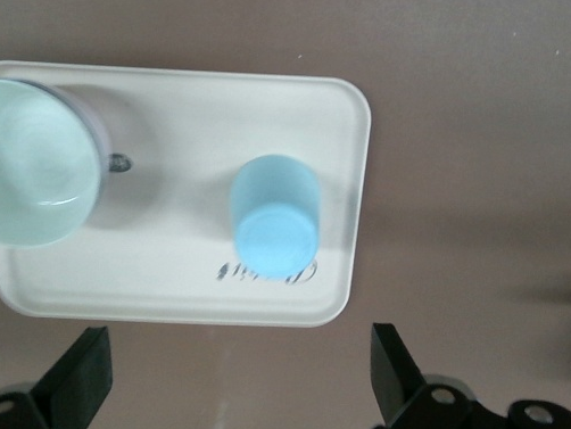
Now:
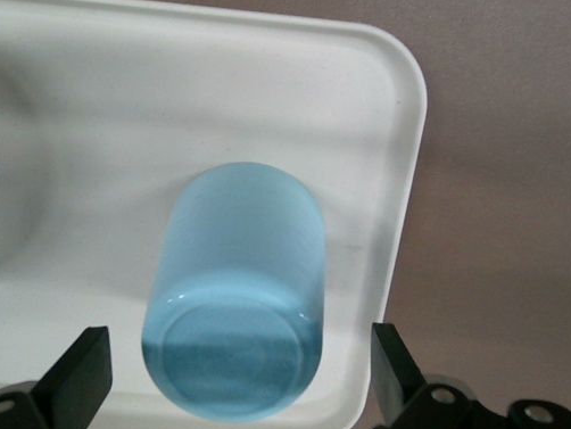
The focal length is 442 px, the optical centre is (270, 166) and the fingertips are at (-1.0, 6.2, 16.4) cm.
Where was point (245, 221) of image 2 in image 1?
[277, 182]
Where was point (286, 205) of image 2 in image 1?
[297, 175]
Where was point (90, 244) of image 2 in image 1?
[186, 206]
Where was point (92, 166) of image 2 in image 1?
[186, 162]
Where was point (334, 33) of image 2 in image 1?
[318, 83]
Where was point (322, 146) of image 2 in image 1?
[315, 143]
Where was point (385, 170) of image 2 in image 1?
[351, 155]
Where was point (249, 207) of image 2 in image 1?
[278, 176]
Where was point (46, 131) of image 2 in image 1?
[160, 143]
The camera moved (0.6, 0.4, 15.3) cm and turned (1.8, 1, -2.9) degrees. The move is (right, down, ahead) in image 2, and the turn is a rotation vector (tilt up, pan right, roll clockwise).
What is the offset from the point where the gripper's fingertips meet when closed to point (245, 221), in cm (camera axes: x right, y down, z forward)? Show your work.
Match in image 1: (277, 182)
Lens distortion: small, but the point shifts too little to triangulate reliably
Estimated depth ≈ 15.4 cm
Right of the camera = (x - centre x) · depth / focal length = (245 - 270) · 15.4 / 442 = -0.9 cm
Down from the camera = (y - centre y) · depth / focal length = (221 - 166) · 15.4 / 442 = 1.9 cm
Offset = (right, down, depth) - fingertips = (-0.9, 1.9, 15.4) - (-1.0, 6.2, 16.4) = (0.1, -4.3, -1.0) cm
Would closing now pinch that exact spot? no
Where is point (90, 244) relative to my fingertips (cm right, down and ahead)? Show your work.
Match in image 1: (186, 206)
Lens distortion: small
Without the rotation = (186, 206) rotated by (-1.8, -1, 2.9) degrees = (175, 216)
Parallax in x = 175 - 90 = 85 px
Pixels from centre = 175 - 270 = -95 px
Depth = (focal length · move right - pixels from centre · move ahead) / parallax = (442 · 0.6 - (-95) · 15.3) / 85 = (265.2 - (-1453.5)) / 85 = 1718.7 / 85 = 20.2 cm
Right of the camera = (x - centre x) · depth / focal length = (90 - 270) · 20.2 / 442 = -8.2 cm
Down from the camera = (y - centre y) · depth / focal length = (244 - 166) · 20.2 / 442 = 3.6 cm
Offset = (right, down, depth) - fingertips = (-8.2, 3.6, 20.2) - (-1.0, 6.2, 16.4) = (-7.2, -2.6, 3.8) cm
Would closing now pinch that exact spot? no
